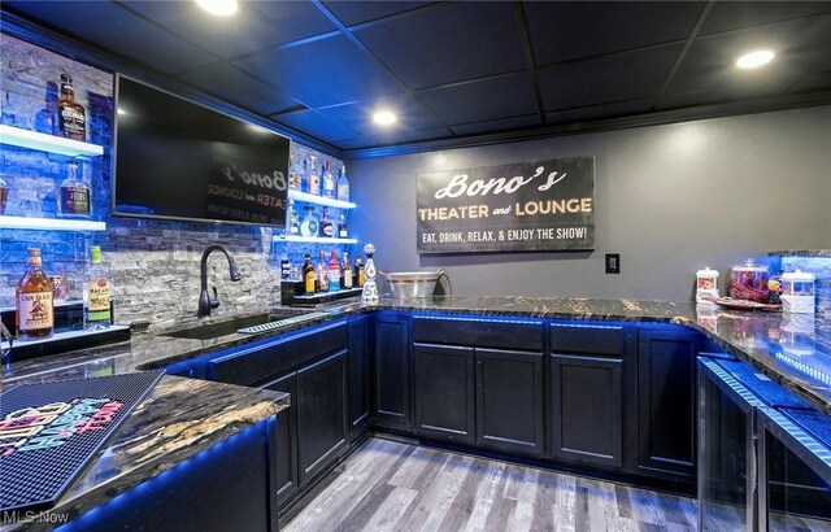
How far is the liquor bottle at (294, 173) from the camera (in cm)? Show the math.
Edges: (293, 156), (293, 190)
Real size ~ 25.7 cm
Size in pixels = 190 - 156 = 34 px
Focal length ~ 380 px
Distance = focal length * real size / size in pixels = 380 * 25.7 / 34 = 287.2 cm
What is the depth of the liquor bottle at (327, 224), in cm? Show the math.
Edges: (326, 207), (327, 237)
Real size ~ 24.6 cm
Size in pixels = sqrt((327 - 326)**2 + (237 - 207)**2) = 30 px
Distance = focal length * real size / size in pixels = 380 * 24.6 / 30 = 311.6 cm
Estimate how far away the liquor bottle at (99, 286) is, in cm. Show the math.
Edges: (95, 244), (100, 328)
Real size ~ 35.7 cm
Size in pixels = sqrt((100 - 95)**2 + (328 - 244)**2) = 84 px
Distance = focal length * real size / size in pixels = 380 * 35.7 / 84 = 161.5 cm
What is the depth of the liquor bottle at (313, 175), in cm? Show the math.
Edges: (314, 156), (313, 194)
Real size ~ 31.2 cm
Size in pixels = sqrt((314 - 313)**2 + (194 - 156)**2) = 38 px
Distance = focal length * real size / size in pixels = 380 * 31.2 / 38 = 312.0 cm
